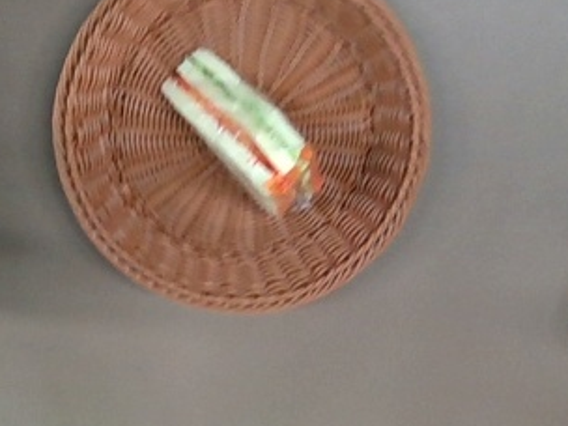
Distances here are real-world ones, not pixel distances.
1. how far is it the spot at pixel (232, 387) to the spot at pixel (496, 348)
0.252 m
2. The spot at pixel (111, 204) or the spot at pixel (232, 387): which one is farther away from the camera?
the spot at pixel (232, 387)
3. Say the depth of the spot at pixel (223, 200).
0.624 m
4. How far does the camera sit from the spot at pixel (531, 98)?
0.634 m
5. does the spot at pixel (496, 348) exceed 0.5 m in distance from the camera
yep
